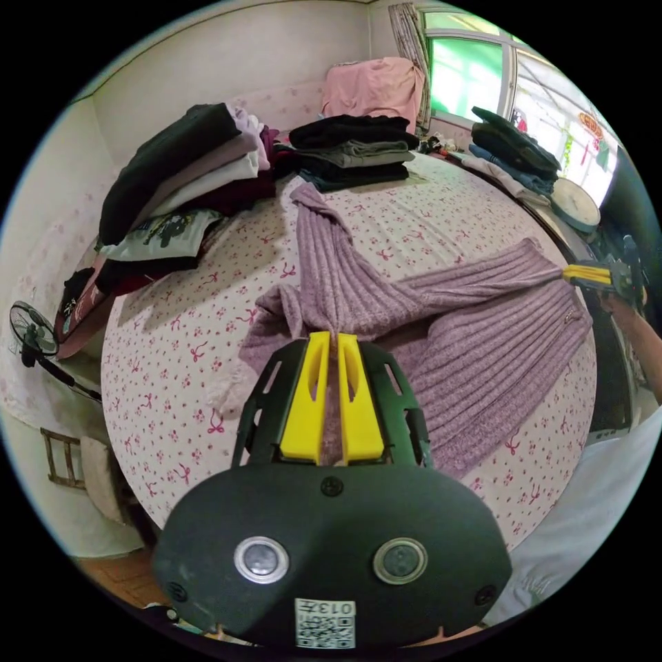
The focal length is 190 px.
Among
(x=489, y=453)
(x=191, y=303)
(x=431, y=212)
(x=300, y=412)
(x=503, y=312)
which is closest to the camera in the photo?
(x=300, y=412)

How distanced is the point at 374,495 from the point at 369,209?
1.294ft

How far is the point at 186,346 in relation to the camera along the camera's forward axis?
0.22 meters

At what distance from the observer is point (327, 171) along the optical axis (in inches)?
12.96

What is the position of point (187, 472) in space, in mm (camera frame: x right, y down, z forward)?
(-172, 158, 152)

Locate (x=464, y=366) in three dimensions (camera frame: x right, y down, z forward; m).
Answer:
(0.127, 0.029, 0.163)

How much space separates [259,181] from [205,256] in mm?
176

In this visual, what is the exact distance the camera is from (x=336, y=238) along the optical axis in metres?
0.26

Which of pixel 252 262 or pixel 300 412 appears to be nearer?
pixel 300 412

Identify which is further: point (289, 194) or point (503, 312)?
point (289, 194)

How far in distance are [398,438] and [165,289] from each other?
417 mm

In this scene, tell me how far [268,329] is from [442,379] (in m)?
0.18

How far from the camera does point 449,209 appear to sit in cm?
31.4

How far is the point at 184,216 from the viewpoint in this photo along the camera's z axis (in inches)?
9.58

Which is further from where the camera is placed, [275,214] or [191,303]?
[275,214]

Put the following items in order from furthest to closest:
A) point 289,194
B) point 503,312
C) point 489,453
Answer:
point 289,194 → point 503,312 → point 489,453

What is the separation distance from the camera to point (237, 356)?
0.21 m

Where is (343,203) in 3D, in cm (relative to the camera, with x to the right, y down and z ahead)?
(1.9, -26.1, 33.0)

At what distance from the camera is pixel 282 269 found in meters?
0.26

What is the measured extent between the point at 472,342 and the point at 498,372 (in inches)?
1.83

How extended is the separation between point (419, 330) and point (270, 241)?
26.7 cm

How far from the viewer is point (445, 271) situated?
0.738 ft

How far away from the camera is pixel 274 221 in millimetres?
318
